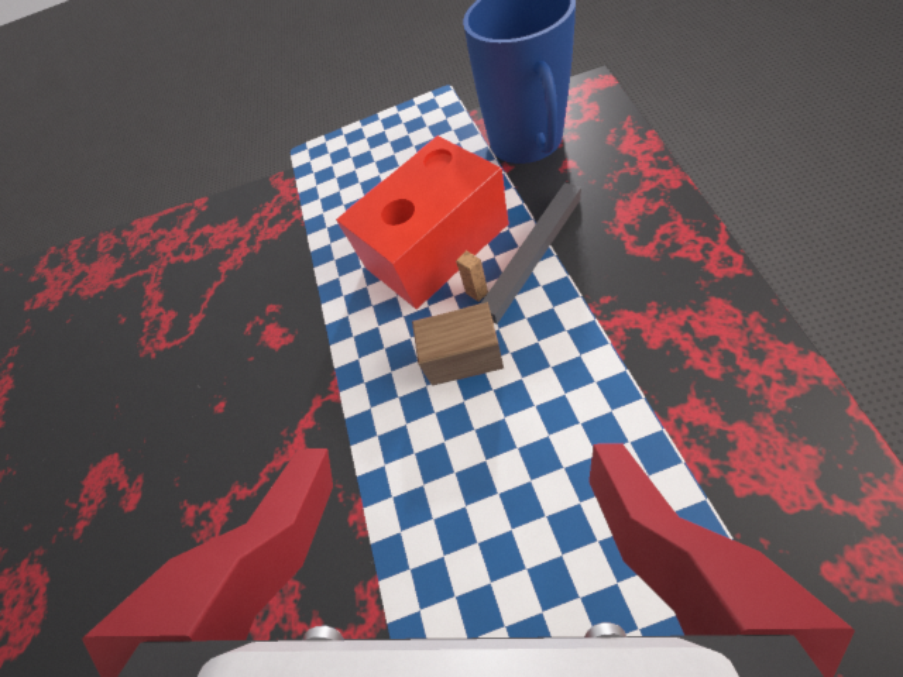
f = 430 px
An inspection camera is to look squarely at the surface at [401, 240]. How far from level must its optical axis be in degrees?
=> Approx. 90 degrees
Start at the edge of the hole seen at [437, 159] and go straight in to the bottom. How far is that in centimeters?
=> Approx. 0.5 cm
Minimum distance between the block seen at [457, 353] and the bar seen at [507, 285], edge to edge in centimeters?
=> Approx. 0.6 cm
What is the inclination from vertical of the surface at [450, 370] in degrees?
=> Approx. 0 degrees
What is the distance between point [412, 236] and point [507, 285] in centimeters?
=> Approx. 9.4 cm
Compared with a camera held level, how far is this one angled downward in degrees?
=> Approx. 59 degrees
